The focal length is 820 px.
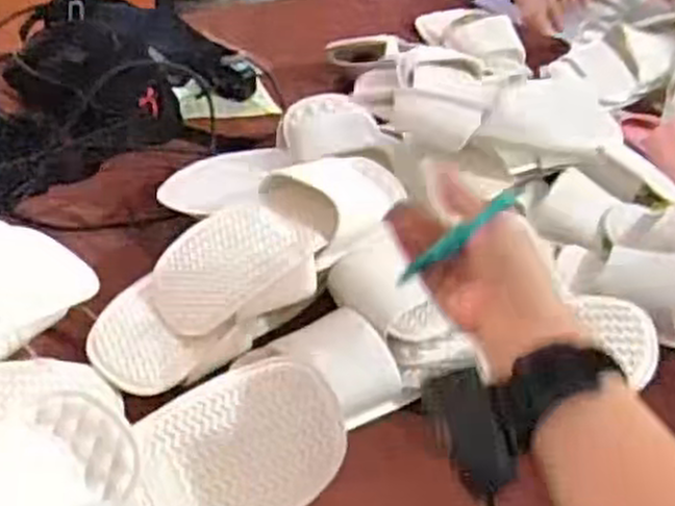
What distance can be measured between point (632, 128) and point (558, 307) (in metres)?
0.69

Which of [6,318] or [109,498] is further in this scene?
[6,318]

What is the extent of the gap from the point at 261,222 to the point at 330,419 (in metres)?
0.21

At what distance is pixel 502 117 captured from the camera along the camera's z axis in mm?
922

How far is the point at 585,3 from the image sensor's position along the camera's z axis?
2.00m

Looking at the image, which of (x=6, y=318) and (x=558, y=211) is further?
(x=558, y=211)

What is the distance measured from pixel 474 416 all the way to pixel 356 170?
358 mm

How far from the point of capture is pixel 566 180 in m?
0.93

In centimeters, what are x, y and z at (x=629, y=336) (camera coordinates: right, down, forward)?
(22.1, 6.4, 64.7)

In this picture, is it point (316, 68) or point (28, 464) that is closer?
point (28, 464)

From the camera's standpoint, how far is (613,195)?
0.96 m

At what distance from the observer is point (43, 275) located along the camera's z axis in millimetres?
624

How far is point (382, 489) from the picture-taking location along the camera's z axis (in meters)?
0.55

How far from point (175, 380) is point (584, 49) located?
893 mm

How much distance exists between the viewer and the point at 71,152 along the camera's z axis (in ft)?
2.95

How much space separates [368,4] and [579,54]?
42.0 cm

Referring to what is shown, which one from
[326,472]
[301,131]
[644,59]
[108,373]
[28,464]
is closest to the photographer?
[28,464]

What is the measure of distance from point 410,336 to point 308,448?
5.97 inches

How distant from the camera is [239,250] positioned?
0.68 m

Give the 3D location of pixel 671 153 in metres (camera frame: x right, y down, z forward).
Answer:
(0.392, -0.118, 1.006)

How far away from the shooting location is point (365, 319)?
0.67m

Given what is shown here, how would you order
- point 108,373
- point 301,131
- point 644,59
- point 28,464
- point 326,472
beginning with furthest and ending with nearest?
point 644,59
point 301,131
point 108,373
point 326,472
point 28,464

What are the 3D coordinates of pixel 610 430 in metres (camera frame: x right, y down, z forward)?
(0.134, 0.087, 0.418)
